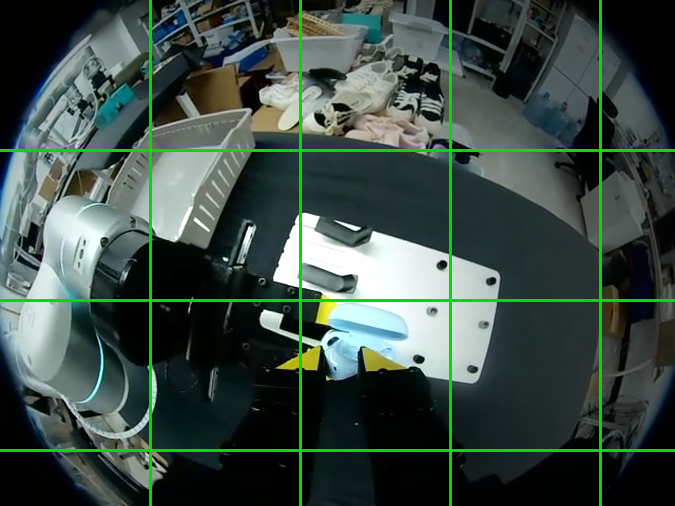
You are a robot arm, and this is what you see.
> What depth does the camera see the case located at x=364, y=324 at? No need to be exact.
About 12 cm from the camera.
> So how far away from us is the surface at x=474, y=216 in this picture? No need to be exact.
Depth: 29 cm.
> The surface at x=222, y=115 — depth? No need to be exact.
Roughly 29 cm.
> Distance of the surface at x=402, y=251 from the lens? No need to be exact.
It's roughly 28 cm from the lens.
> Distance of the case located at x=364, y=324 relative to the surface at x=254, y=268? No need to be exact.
roughly 22 cm
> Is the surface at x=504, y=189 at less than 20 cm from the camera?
No.
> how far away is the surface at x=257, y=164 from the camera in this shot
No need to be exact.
It's about 34 cm away.
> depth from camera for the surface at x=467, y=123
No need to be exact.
The surface at x=467, y=123 sits about 135 cm away.
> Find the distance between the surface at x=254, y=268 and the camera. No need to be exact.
Around 29 cm.
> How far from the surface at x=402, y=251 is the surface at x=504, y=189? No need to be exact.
My estimate is 25 cm.
